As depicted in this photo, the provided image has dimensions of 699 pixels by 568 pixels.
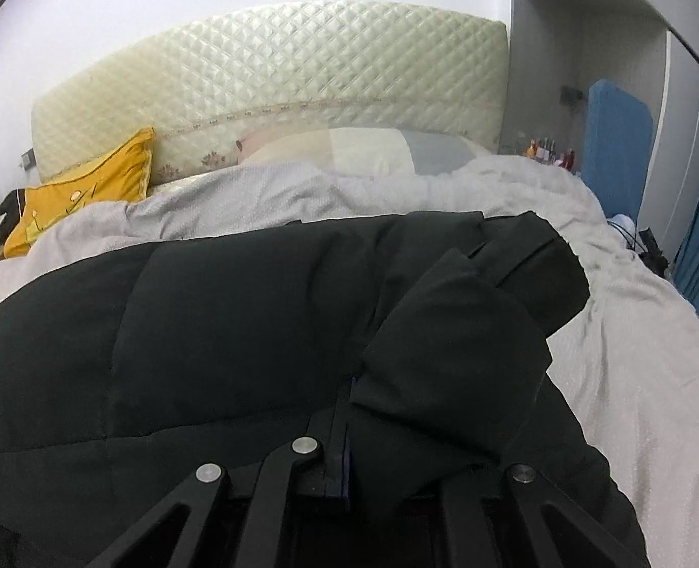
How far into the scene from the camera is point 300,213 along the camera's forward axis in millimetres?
457

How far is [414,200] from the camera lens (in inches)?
18.94

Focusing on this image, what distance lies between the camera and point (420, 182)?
1.708 feet

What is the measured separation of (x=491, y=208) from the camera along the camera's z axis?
0.48m

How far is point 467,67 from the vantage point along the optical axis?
30.81 inches

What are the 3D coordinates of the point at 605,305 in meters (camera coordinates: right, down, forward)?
(0.334, 0.022, 0.311)

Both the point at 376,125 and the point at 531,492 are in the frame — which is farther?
the point at 376,125

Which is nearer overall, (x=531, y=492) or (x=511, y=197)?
(x=531, y=492)

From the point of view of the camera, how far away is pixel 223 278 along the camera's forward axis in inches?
6.60

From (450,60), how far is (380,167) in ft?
1.81

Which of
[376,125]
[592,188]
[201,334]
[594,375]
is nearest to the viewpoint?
[201,334]

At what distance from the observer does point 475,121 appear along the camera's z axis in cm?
89.8

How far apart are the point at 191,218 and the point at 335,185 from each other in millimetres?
239

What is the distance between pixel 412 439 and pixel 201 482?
0.195ft

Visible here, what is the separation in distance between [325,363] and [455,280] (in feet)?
0.24

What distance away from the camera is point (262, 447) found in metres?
0.11

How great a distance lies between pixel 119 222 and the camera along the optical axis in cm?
41.2

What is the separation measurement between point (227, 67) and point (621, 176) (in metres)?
1.18

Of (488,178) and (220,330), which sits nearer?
(220,330)

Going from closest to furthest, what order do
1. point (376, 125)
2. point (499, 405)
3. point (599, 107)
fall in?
point (499, 405), point (599, 107), point (376, 125)

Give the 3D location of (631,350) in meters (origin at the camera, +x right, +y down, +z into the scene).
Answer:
(0.332, 0.072, 0.253)

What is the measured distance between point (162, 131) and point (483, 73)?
3.384 feet

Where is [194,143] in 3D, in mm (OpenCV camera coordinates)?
(-479, -436, 814)
